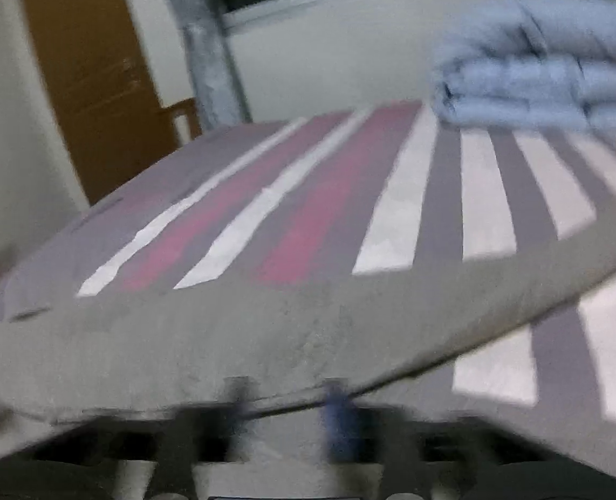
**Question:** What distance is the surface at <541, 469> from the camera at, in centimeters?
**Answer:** 6 centimeters

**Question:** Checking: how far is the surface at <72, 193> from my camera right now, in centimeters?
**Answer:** 221 centimeters

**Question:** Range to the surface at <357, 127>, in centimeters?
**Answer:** 90 centimeters

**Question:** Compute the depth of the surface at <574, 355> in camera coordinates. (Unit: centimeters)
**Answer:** 21 centimeters

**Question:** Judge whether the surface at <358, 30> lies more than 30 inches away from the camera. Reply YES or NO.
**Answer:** YES

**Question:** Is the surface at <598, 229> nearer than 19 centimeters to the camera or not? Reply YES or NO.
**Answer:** NO

